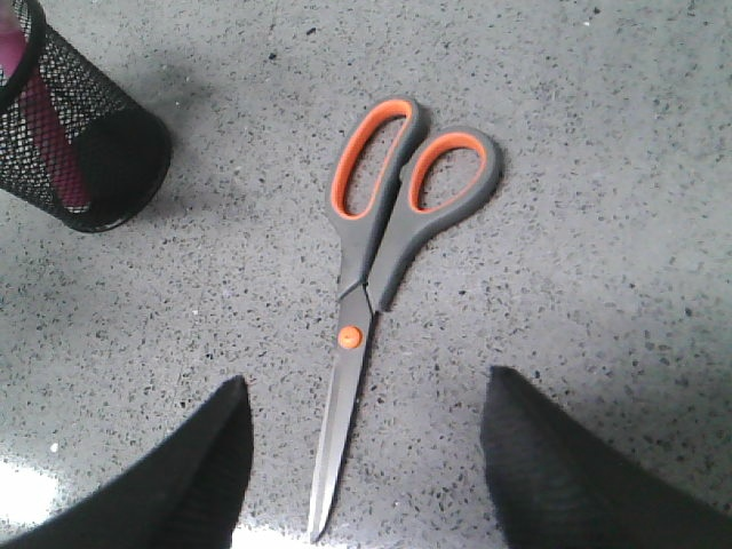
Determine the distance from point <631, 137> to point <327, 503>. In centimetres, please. Best guess: 19.8 cm.
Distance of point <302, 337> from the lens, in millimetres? 257 mm or so.
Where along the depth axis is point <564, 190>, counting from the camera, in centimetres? Close to 24.3 cm.
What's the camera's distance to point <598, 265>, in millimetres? Looks like 226 mm.
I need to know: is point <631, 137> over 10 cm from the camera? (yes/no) Yes.
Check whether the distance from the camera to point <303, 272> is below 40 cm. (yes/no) Yes.
